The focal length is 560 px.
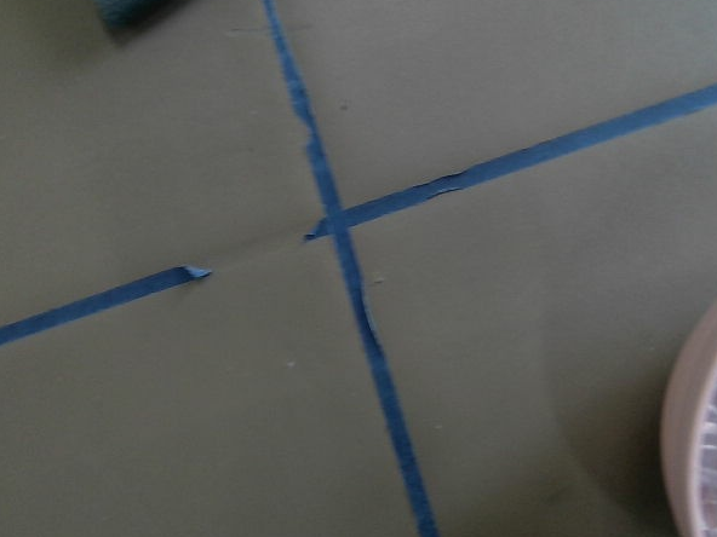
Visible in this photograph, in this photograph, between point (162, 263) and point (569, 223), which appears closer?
point (569, 223)

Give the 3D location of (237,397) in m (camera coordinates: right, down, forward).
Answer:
(-0.066, 0.070, 0.305)

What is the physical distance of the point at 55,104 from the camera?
32.0 cm

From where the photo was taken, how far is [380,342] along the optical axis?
299mm

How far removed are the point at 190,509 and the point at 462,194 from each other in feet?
0.741

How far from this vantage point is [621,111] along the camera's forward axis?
289 mm

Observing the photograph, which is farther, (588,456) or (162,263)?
(162,263)

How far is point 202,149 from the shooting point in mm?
311

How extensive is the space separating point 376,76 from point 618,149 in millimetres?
133

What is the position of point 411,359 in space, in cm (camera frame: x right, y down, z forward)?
(2.8, 4.9, 29.7)

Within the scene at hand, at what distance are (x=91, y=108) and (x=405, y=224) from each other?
18.9 centimetres

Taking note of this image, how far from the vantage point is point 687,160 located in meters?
0.285

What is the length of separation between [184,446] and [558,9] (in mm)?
309

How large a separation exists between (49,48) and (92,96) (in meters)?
0.039

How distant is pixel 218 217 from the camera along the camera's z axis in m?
0.309

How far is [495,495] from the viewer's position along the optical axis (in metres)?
0.291

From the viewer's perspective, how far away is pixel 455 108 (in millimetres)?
298

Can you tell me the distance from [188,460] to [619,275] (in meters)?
0.250

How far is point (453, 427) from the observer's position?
294mm

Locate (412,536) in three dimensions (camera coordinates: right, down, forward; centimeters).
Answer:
(2.8, 14.2, 29.5)
